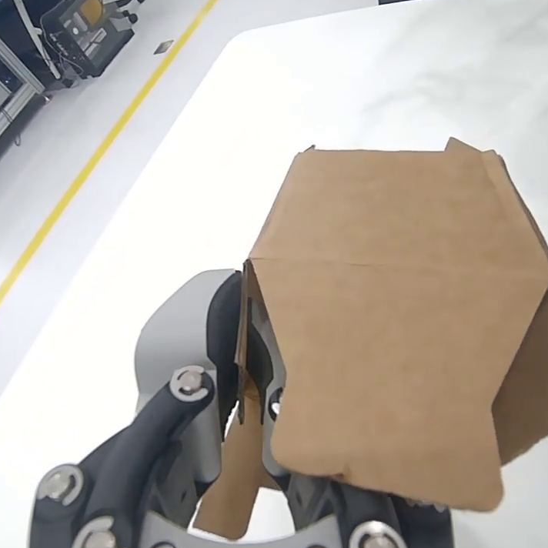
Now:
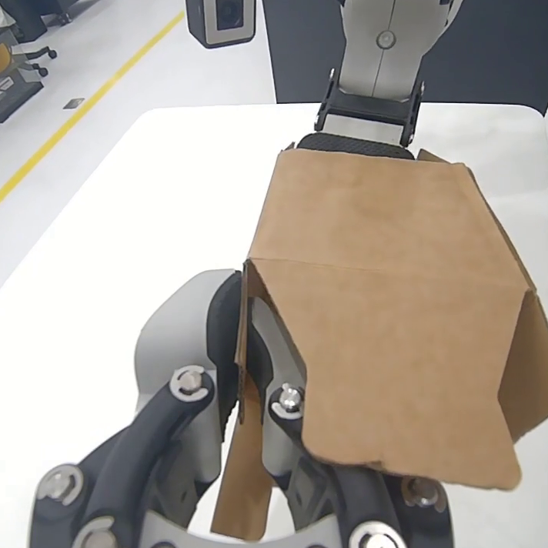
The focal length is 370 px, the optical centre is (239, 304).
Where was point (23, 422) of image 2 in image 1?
[130, 348]
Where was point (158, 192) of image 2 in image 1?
[250, 121]
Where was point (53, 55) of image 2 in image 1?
out of view
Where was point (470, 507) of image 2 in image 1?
out of view
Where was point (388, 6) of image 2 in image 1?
out of view
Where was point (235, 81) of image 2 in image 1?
out of view
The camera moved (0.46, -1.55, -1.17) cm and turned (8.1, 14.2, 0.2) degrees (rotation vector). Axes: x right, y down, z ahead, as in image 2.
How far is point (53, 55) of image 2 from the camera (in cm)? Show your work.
In image 1: out of view, so can't triangulate
Depth: about 283.4 cm
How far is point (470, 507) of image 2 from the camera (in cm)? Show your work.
In image 1: out of view, so can't triangulate
Depth: about 23.3 cm
